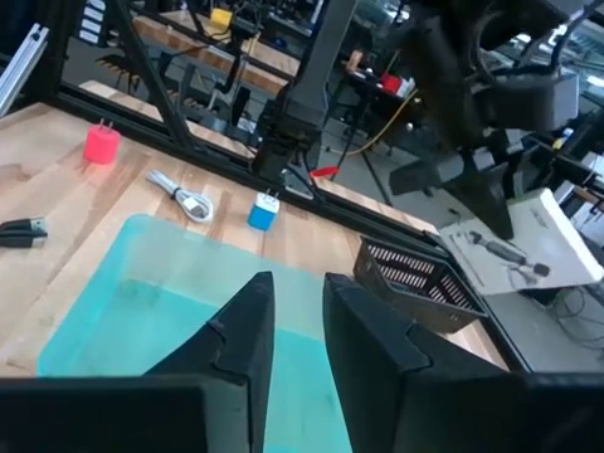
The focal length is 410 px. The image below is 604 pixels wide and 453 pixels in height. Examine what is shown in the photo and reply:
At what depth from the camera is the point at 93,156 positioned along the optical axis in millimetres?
504

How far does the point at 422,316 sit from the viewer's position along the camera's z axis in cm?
52.2

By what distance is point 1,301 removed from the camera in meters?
0.29

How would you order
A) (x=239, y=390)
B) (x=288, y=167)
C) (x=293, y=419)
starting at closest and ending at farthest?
1. (x=239, y=390)
2. (x=293, y=419)
3. (x=288, y=167)

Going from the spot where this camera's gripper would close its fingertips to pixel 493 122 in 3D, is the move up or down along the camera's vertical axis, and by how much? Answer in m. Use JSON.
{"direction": "up", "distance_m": 0.104}

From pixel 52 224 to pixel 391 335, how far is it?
404 mm

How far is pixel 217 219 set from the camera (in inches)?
21.00

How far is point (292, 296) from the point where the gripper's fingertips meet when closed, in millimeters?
297

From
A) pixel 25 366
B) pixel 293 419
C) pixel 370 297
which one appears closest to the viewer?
pixel 370 297

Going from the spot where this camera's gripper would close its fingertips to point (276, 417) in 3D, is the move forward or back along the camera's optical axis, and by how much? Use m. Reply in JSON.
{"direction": "forward", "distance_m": 0.217}

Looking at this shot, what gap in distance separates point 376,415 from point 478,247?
370 mm

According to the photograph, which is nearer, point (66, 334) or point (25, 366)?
point (66, 334)

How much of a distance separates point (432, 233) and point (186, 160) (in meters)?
0.49

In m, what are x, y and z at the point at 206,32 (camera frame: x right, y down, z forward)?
(-0.378, -0.773, 1.596)

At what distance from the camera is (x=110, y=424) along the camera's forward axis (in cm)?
3.3

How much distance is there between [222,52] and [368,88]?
100.97 inches

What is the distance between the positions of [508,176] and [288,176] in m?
0.38

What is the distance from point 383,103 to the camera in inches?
160.05

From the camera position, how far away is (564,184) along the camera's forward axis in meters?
3.64

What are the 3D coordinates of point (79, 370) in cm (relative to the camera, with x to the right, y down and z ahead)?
(-15.7, 10.2, 27.8)

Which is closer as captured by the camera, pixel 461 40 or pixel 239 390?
pixel 239 390

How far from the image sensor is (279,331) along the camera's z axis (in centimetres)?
41.2

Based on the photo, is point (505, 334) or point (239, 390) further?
point (505, 334)

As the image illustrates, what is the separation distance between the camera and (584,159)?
367.6cm

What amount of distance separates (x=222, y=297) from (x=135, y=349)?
0.344 ft

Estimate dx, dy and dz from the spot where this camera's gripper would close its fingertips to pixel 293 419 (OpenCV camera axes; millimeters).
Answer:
(-8, 138, 223)

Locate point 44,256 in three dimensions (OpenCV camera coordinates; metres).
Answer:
(-0.228, 0.026, 0.346)
